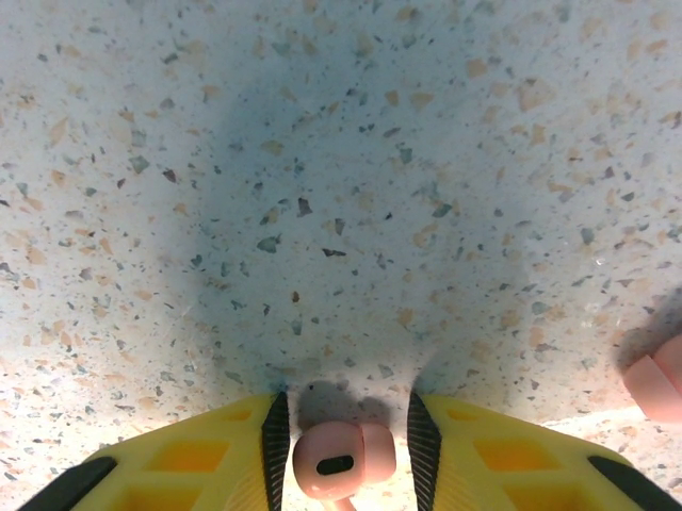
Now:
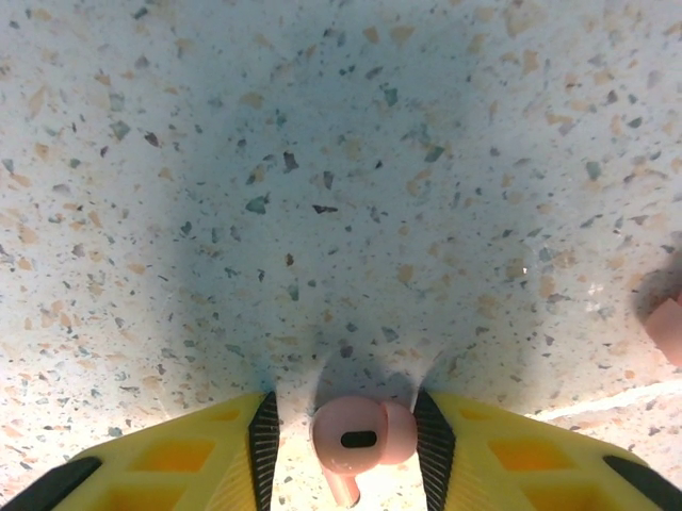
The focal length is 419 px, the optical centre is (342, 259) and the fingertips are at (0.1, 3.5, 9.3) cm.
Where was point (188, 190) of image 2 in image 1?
[201, 225]
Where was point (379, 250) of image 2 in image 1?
[383, 294]
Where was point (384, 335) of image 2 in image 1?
[380, 372]
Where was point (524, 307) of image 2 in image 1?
[514, 353]
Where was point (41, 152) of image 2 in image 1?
[57, 179]
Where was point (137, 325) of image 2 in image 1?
[139, 348]
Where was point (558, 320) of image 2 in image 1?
[544, 368]
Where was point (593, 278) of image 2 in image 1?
[579, 331]
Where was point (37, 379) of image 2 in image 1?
[31, 393]
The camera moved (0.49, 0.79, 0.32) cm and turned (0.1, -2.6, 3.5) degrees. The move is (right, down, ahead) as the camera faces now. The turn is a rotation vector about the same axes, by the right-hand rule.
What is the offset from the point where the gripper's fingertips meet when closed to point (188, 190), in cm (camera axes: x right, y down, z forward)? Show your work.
Match in image 1: (201, 225)
Lens distortion: small
With the camera's turn undone = (201, 225) rotated by (-0.1, 2.6, -3.5) degrees = (220, 234)
Shift in y = 234 − 190 = 44 px
Pixels from centre = 234 − 259 = -25 px
Depth = (focal length × move down − pixels from centre × move ahead) / shift = (419 × 0.79 − (-25) × 0.32) / 44 = (331.01 − (-8)) / 44 = 339.01 / 44 = 7.7 cm
Right of the camera = (x − centre x) × depth / focal length = (188 − 342) × 7.7 / 419 = -2.8 cm
Down from the camera = (y − centre y) × depth / focal length = (190 − 259) × 7.7 / 419 = -1.3 cm
From the fingertips = (right, down, depth) − fingertips = (-2.8, -1.3, 7.7) − (0.1, 3.5, 9.3) = (-2.9, -4.8, -1.6) cm
Between the fingers? no
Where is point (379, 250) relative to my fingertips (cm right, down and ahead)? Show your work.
Match in image 1: (383, 294)
Lens distortion: small
With the camera's turn undone = (383, 294) rotated by (-0.1, 2.6, -3.5) degrees = (404, 292)
Shift in y = 292 − 250 = 42 px
Pixels from centre = 292 − 259 = 33 px
Depth = (focal length × move down − pixels from centre × move ahead) / shift = (419 × 0.79 − 33 × 0.32) / 42 = (331.01 − 10.56) / 42 = 320.45 / 42 = 7.6 cm
Right of the camera = (x − centre x) × depth / focal length = (379 − 342) × 7.6 / 419 = 0.7 cm
Down from the camera = (y − centre y) × depth / focal length = (250 − 259) × 7.6 / 419 = -0.2 cm
From the fingertips = (right, down, depth) − fingertips = (0.7, -0.2, 7.6) − (0.1, 3.5, 9.3) = (0.6, -3.7, -1.7) cm
Between the fingers? no
